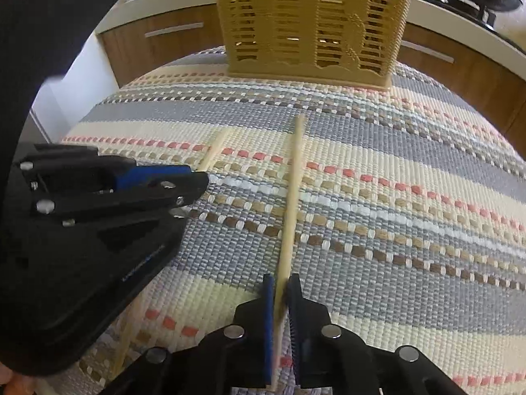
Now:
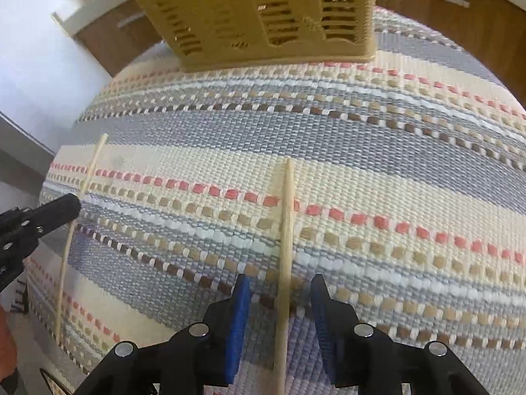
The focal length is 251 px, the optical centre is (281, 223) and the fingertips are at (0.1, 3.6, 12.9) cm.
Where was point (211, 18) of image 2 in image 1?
[276, 34]
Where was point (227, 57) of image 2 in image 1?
[275, 70]
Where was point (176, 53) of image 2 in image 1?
[229, 58]
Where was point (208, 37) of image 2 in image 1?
[267, 48]
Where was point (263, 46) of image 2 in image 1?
[310, 66]
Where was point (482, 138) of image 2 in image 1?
[471, 146]
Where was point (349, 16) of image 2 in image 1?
[380, 53]
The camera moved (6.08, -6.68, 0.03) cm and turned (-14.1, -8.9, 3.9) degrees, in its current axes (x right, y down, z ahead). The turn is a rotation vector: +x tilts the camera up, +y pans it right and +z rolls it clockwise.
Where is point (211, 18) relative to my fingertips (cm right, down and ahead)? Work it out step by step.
In image 1: (276, 34)
Lens distortion: too large to triangulate
Depth by eye ≈ 13.8 cm
Right of the camera ≈ -5.3 cm
Down from the camera ≈ -15.7 cm
Offset = (right, down, depth) − fingertips = (-5.3, -15.7, 13.8) − (0.1, 3.6, 12.9) = (-5.4, -19.3, 0.9) cm
Would closing now pinch that exact spot? no
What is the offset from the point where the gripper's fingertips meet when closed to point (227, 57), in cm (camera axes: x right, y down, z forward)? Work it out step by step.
In image 1: (275, 70)
Lens distortion: noticeable, but triangulation still works here
With the camera's turn undone = (275, 70) rotated by (14.1, 8.9, -3.9) degrees = (302, -34)
Disparity in y = -34 − 57 = -91 px
Pixels from centre = -34 − 223 = -257 px
Depth = (focal length × move down − pixels from centre × move ahead) ÷ disparity = (251 × (-6.68) − (-257) × 0.03) ÷ (-91) = (-1676.68 − (-7.71)) ÷ (-91) = -1668.97 ÷ (-91) = 18.3 cm
Right of the camera ≈ -4.8 cm
Down from the camera ≈ -14.6 cm
Offset = (right, down, depth) − fingertips = (-4.8, -14.6, 18.3) − (0.1, 3.6, 12.9) = (-4.9, -18.2, 5.4) cm
Would closing now pinch that exact spot? no
